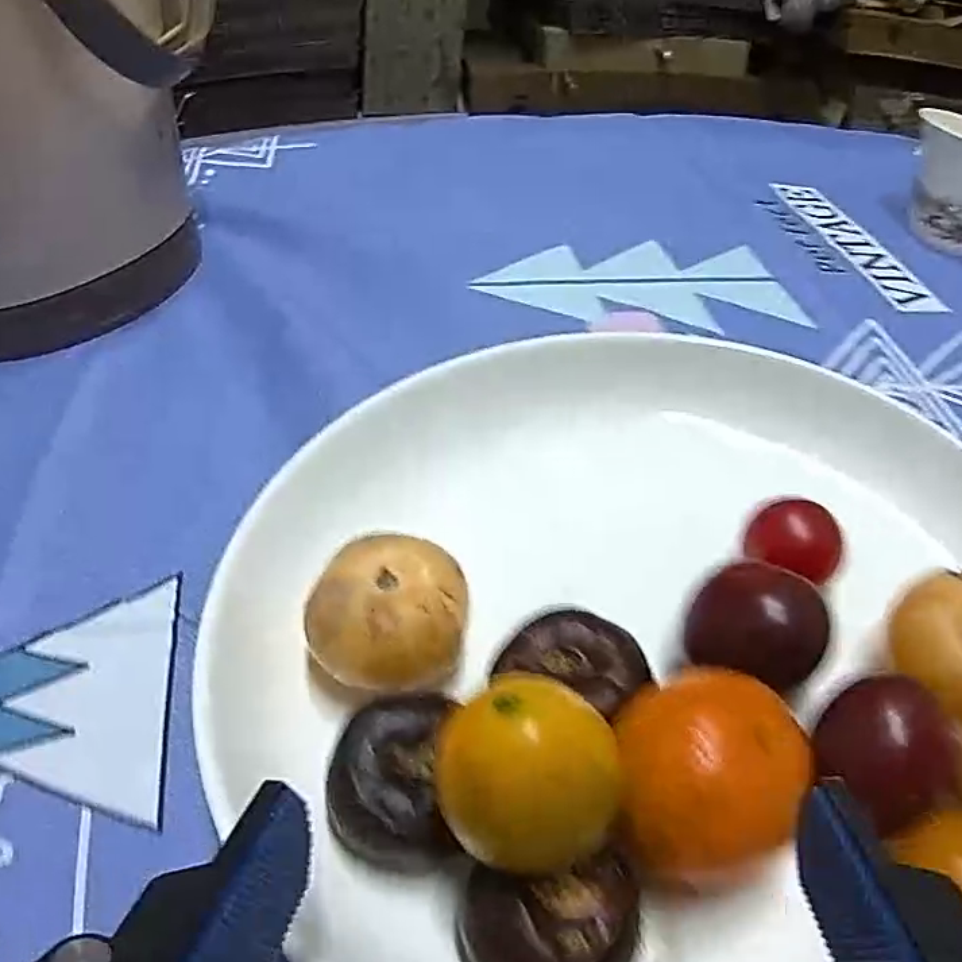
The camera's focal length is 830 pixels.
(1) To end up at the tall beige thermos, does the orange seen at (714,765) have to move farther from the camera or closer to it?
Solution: Farther.
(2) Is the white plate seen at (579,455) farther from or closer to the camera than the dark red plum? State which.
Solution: Farther.
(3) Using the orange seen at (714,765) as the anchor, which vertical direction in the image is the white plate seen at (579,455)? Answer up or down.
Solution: Up.
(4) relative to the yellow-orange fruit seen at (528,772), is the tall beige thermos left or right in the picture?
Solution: Left.
